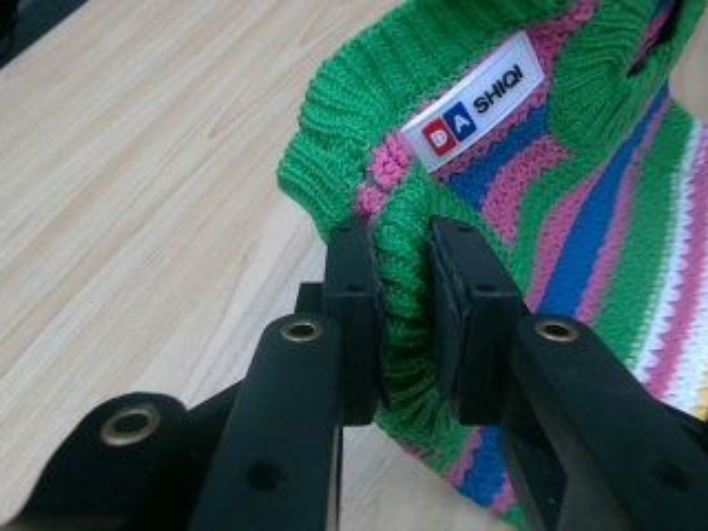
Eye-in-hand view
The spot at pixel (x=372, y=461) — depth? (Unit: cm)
15.3 cm
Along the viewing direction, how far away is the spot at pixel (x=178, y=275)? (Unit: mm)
203 mm
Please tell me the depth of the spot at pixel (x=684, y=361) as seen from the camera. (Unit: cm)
14.0 cm
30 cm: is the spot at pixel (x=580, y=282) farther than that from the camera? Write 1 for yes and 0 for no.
0
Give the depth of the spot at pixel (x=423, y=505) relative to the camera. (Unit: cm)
14.4 cm
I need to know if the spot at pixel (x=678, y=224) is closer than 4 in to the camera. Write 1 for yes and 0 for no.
0
